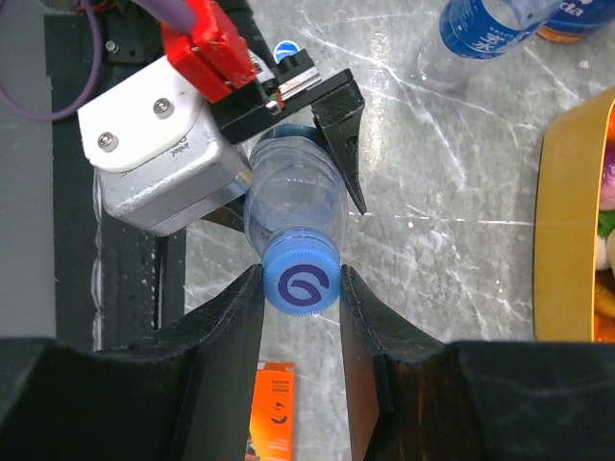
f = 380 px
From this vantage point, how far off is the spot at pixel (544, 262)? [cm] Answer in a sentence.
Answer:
Along the camera's viewing axis, the spot at pixel (544, 262) is 39.7 centimeters out.
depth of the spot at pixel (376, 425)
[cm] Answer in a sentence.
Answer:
Along the camera's viewing axis, the spot at pixel (376, 425) is 6.3 centimeters out.
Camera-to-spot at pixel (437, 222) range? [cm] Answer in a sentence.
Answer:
The spot at pixel (437, 222) lies at roughly 42.8 centimeters from the camera.
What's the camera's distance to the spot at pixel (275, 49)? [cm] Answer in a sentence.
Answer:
The estimated depth of the spot at pixel (275, 49) from the camera is 40.0 centimeters.
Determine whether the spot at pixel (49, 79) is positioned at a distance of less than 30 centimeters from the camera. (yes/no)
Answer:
no
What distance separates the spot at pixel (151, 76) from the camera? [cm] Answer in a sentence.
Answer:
In this image, the depth of the spot at pixel (151, 76) is roughly 11.5 centimeters.
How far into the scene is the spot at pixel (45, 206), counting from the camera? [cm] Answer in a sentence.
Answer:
The image puts the spot at pixel (45, 206) at a depth of 42.8 centimeters.
